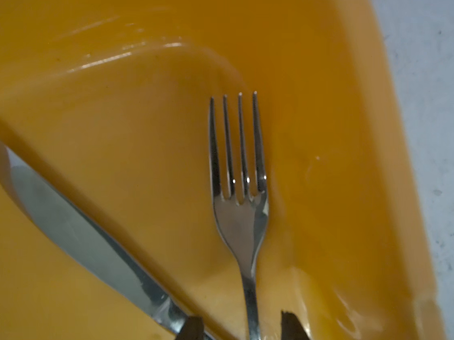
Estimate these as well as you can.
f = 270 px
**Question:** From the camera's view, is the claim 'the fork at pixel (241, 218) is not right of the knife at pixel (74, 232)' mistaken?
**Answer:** yes

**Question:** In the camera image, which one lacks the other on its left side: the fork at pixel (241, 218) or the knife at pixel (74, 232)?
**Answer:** the knife

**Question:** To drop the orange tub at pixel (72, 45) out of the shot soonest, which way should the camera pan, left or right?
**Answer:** right

